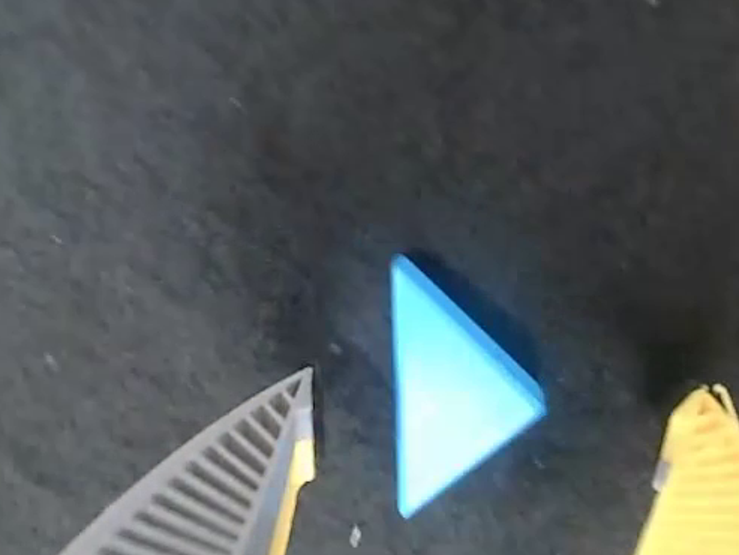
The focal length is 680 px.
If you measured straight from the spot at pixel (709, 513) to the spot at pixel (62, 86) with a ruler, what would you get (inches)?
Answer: 4.4 in
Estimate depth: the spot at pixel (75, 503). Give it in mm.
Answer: 133 mm
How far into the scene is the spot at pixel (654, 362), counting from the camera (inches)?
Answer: 4.5 in
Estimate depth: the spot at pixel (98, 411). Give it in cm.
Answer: 12.5 cm
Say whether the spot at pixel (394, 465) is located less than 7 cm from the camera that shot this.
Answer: no
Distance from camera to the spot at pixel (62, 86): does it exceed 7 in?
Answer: no
